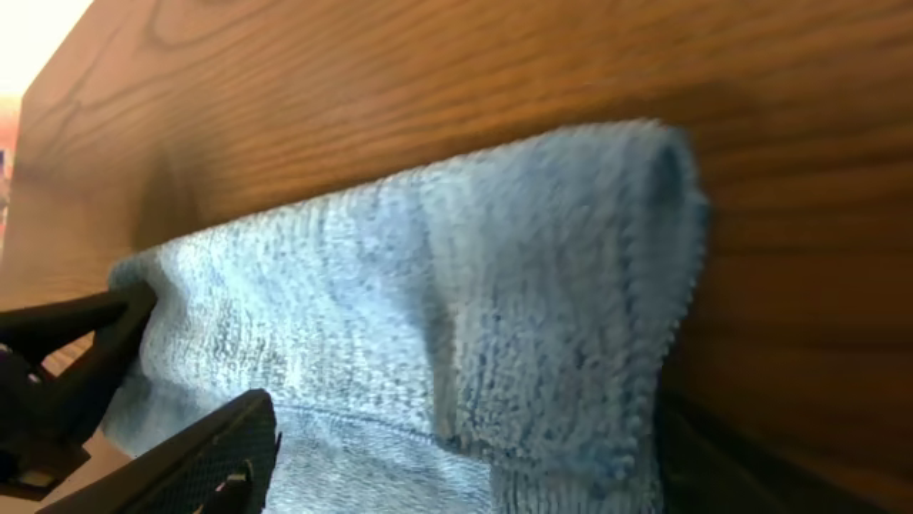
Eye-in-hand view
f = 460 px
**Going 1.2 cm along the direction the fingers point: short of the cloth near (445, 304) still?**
yes

